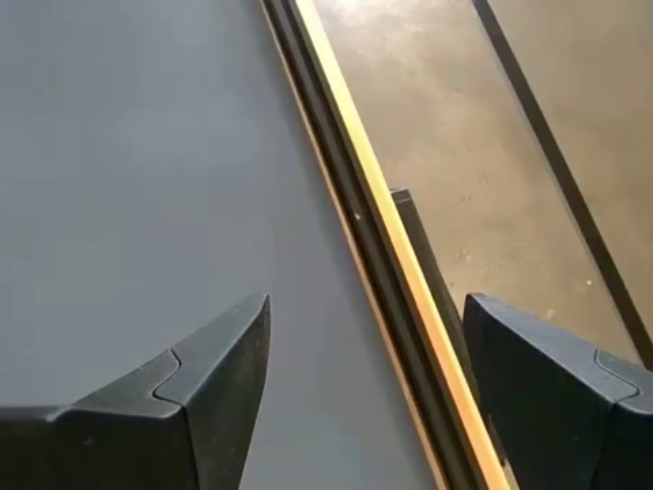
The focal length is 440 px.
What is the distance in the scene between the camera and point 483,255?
140.0cm

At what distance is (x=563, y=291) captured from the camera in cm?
143.5

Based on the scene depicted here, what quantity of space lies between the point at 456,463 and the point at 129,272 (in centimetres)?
25.3

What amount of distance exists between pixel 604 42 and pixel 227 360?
2390 mm

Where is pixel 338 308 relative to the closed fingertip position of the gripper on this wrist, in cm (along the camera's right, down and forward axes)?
(-0.5, 2.6, 20.5)

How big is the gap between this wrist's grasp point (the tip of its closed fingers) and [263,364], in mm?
31

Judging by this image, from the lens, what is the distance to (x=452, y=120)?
1.54 metres

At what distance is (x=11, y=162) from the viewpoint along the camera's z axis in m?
0.29

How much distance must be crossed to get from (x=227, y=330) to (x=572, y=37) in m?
2.27

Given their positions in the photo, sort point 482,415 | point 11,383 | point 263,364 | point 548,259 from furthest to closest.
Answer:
point 548,259 > point 482,415 > point 11,383 > point 263,364

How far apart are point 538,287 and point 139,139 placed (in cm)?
138.8

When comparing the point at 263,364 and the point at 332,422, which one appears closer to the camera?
the point at 263,364

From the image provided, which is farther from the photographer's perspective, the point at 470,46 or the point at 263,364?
the point at 470,46

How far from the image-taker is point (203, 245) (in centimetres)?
30.6

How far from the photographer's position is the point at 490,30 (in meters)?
1.75

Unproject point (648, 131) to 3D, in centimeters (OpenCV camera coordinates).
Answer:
(134.6, -47.5, 178.6)

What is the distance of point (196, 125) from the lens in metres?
0.33

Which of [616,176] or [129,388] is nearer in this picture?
[129,388]

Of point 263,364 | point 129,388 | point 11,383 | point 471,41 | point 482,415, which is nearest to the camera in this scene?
point 129,388

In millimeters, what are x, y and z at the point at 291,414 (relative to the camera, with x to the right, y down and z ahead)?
(-23, 111, 287)

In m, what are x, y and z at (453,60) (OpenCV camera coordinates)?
(0.478, -0.692, 1.632)

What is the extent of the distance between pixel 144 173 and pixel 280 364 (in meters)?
0.16

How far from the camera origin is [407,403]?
306 millimetres

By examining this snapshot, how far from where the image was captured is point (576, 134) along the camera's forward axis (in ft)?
5.53

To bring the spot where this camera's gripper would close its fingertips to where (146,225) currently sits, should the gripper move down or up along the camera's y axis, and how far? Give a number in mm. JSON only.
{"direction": "up", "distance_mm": 32}

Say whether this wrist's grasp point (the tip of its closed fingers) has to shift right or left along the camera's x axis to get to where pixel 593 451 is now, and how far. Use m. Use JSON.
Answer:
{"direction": "right", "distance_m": 0.024}

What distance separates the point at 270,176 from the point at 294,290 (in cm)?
8.8
